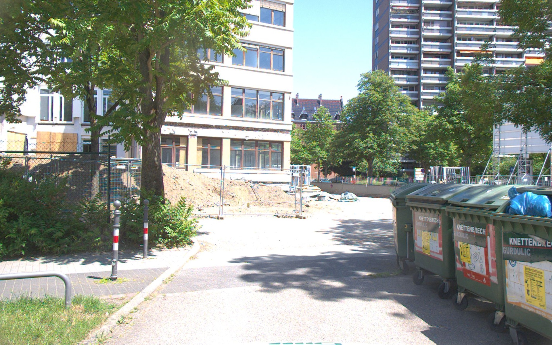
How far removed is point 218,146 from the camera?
127 ft

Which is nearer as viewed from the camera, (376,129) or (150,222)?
(150,222)

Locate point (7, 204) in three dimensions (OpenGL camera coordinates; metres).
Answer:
(-4.92, -0.60, -8.38)

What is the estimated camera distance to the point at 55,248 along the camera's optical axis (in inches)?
337

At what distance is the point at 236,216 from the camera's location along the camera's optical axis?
1864 centimetres

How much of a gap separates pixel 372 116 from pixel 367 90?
2.81m

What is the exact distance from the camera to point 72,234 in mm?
9356

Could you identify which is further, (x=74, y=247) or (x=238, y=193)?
(x=238, y=193)

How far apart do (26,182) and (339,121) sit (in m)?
47.4

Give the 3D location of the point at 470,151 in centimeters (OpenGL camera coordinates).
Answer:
(1616, 146, -3950)

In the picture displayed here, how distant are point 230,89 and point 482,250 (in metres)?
35.3

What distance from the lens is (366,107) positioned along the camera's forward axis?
181 ft

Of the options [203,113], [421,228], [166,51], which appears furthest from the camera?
[203,113]

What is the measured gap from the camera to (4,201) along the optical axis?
8.39 metres

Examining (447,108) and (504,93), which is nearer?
(504,93)

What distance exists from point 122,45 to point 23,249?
157 inches

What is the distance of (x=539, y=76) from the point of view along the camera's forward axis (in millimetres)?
14713

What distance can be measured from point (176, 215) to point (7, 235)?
123 inches

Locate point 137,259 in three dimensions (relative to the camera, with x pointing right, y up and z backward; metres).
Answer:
(-2.39, -1.44, -7.79)

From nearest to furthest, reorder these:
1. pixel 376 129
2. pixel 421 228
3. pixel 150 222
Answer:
pixel 421 228, pixel 150 222, pixel 376 129

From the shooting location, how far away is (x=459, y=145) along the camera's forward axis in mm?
40764

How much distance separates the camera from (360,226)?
15806 mm

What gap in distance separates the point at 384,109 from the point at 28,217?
148ft
